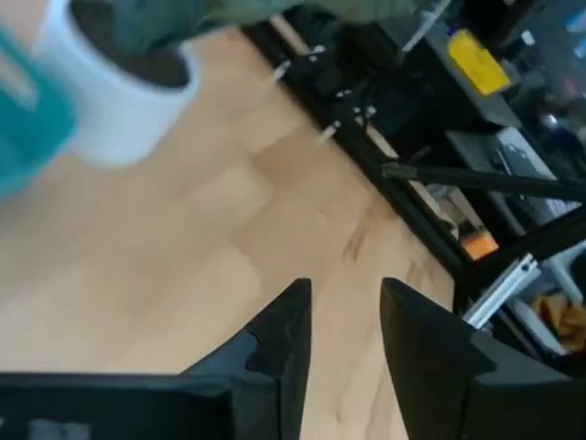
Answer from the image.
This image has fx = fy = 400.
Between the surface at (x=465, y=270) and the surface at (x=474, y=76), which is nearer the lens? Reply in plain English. The nearer one is the surface at (x=465, y=270).
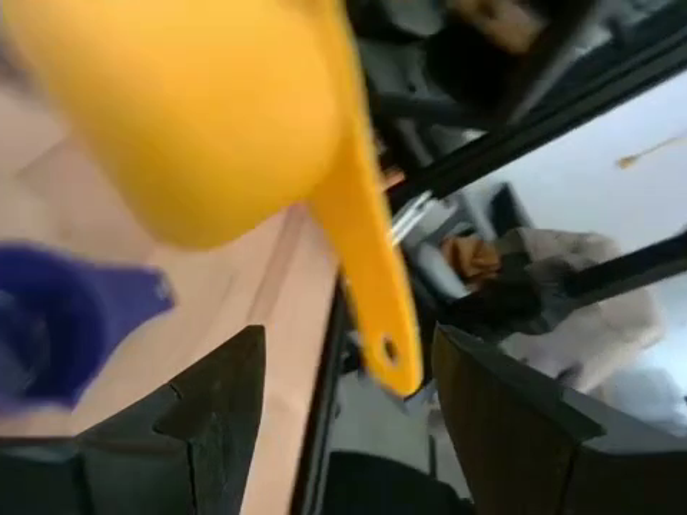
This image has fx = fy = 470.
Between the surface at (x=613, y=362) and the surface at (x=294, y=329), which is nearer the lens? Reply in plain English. The nearer one is the surface at (x=294, y=329).
